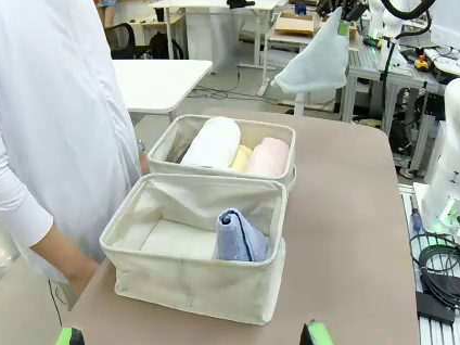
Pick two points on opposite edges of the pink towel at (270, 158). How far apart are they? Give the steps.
Actual span: about 7.7 cm
Endpoints: (252, 154), (286, 162)
Span in pixels = sqrt((286 - 252)^2 + (162 - 154)^2) = 35 px
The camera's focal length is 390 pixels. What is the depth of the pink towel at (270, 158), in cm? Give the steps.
Depth = focal length * actual span / span in pixels = 390 * 7.7 / 35 = 85.8 cm
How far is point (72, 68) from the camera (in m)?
0.650
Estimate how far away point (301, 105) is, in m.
2.382
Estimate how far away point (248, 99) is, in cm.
361.9
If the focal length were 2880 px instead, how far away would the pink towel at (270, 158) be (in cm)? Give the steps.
Depth = focal length * actual span / span in pixels = 2880 * 7.7 / 35 = 633.6 cm
